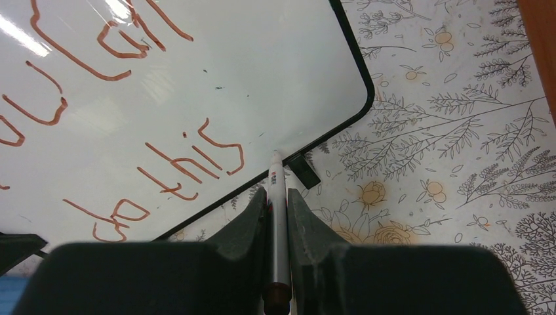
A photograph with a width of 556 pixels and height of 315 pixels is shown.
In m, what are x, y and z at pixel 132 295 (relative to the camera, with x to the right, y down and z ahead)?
(-0.016, 0.015, 0.031)

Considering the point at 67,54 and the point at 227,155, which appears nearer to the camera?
the point at 67,54

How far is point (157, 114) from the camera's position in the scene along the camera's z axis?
190 mm

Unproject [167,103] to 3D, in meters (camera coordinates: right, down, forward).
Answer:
(-0.075, -0.038, 0.187)

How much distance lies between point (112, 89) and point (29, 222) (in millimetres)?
137

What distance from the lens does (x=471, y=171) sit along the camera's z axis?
0.206 meters

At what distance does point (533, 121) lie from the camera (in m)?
0.201

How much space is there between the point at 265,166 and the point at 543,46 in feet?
0.719

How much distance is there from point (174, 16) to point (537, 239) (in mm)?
265

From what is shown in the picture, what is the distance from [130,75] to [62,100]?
0.151 ft

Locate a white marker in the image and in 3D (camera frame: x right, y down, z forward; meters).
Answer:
(277,187), at (-0.002, 0.014, 0.153)

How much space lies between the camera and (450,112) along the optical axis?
221mm

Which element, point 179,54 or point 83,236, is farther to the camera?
point 83,236

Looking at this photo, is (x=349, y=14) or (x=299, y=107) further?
(x=349, y=14)

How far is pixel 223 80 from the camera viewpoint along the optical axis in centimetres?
18.4

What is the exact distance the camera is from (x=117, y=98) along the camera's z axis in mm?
180

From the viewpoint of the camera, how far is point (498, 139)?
8.08 inches

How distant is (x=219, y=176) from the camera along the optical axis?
0.738ft
